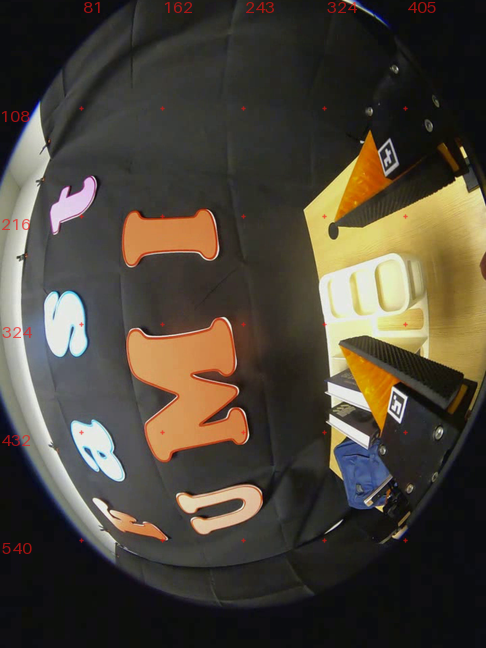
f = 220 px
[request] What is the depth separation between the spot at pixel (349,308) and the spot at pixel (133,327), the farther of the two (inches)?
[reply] approx. 4.8 inches
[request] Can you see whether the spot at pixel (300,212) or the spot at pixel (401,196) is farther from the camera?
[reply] the spot at pixel (300,212)
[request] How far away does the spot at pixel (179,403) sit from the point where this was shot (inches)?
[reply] approx. 20.1 inches
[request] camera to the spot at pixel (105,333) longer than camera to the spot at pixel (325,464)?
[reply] no
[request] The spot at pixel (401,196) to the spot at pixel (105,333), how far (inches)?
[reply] approx. 26.0 inches
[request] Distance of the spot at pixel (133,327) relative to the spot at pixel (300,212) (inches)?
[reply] approx. 29.1 inches
